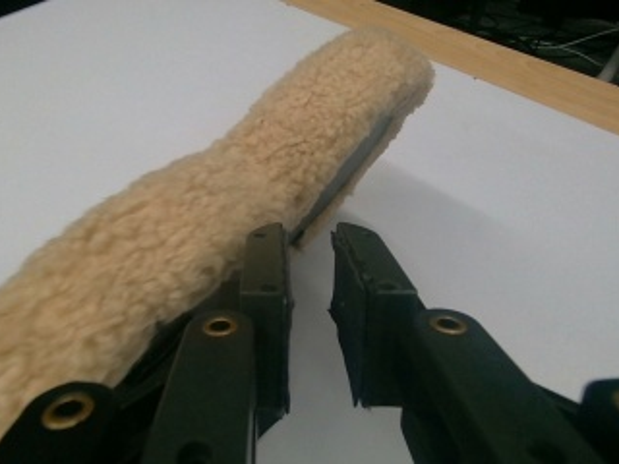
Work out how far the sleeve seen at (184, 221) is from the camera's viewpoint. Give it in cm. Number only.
9.4
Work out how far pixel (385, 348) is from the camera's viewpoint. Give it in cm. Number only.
7.9
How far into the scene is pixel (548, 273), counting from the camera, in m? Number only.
0.234
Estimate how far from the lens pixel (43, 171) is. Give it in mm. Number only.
264
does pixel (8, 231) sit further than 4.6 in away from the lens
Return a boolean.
true
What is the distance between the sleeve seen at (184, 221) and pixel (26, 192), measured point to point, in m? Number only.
0.219
